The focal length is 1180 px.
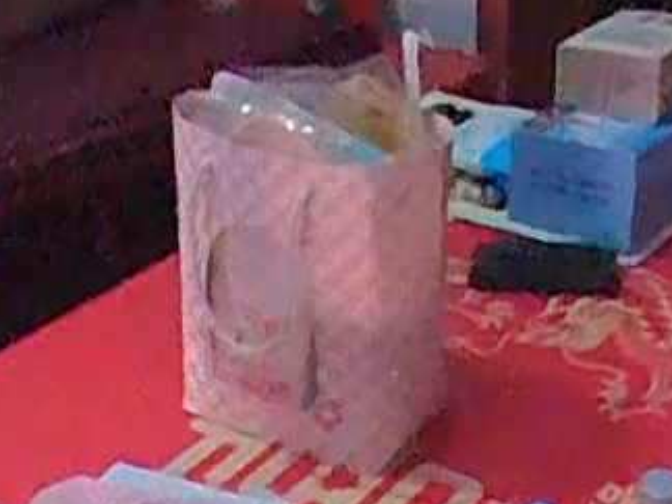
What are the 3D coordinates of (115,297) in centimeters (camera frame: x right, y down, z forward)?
(-15.4, 3.2, 82.5)

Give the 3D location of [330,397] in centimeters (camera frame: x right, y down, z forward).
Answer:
(-0.3, 8.2, 66.8)

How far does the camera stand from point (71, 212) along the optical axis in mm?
810

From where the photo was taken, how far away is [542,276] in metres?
0.914

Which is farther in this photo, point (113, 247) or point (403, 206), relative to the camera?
point (113, 247)

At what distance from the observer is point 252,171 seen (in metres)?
0.618

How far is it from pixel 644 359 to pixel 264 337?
259mm

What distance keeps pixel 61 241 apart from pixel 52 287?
4.1 centimetres

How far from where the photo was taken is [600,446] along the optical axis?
0.762m

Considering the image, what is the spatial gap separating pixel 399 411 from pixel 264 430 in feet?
0.286

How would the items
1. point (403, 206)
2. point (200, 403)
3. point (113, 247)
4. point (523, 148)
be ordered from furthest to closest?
point (523, 148)
point (113, 247)
point (200, 403)
point (403, 206)

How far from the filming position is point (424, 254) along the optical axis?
639 millimetres

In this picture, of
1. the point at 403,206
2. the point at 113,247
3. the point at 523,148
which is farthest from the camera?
the point at 523,148

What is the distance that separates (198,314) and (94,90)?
16.2 cm

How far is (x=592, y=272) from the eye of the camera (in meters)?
0.881

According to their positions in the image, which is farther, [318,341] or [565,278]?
[565,278]

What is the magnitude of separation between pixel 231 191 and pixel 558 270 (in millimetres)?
349

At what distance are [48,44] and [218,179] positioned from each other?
0.180m

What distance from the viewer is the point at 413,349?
656 mm

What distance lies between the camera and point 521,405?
75.6 centimetres

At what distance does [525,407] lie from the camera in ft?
2.476

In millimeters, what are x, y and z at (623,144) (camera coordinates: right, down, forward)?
(201, -76, 833)

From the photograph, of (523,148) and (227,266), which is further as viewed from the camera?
(523,148)
